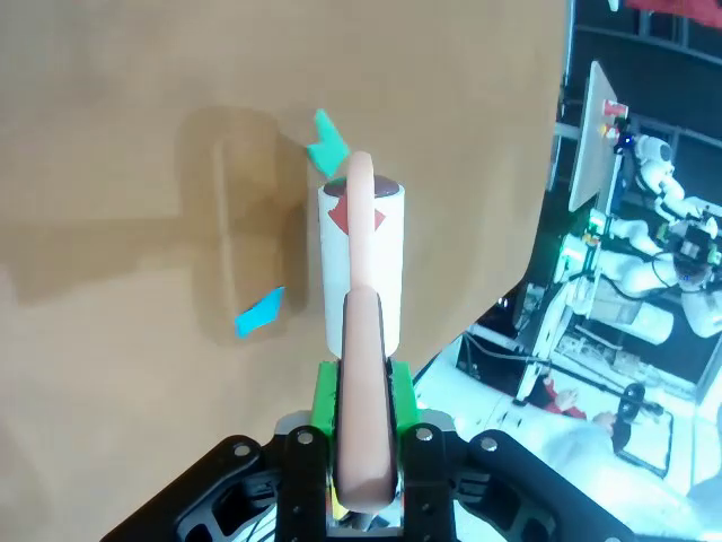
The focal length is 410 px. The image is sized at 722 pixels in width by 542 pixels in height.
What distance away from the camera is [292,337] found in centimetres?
27.4

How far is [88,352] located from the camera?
0.160 metres

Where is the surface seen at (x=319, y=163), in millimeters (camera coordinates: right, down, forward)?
(-25, -69, 240)

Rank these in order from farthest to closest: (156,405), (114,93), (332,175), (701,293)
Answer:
(701,293), (332,175), (156,405), (114,93)

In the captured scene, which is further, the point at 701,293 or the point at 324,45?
the point at 701,293

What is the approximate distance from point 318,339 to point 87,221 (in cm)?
18.7

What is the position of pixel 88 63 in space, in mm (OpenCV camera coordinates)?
(-107, -84, 120)

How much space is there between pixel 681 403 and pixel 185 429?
15.358 ft

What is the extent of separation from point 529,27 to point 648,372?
4.604 m

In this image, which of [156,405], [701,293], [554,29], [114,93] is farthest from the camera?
[701,293]

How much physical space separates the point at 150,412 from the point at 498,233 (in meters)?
0.486

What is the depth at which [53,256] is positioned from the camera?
13.6cm

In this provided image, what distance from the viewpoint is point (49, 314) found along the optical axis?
0.460ft

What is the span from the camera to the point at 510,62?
0.421 metres

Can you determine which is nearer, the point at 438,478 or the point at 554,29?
the point at 438,478

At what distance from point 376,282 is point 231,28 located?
0.141 metres

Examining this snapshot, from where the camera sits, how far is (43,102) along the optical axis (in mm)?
112

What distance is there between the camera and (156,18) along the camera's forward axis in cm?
13.4

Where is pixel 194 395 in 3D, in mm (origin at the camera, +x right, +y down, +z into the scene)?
(-97, 69, 220)

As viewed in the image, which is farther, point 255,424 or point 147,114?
point 255,424

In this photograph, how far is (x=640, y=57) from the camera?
3.141 metres

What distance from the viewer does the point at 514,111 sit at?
1.554ft

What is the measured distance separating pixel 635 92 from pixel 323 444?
187.03 inches
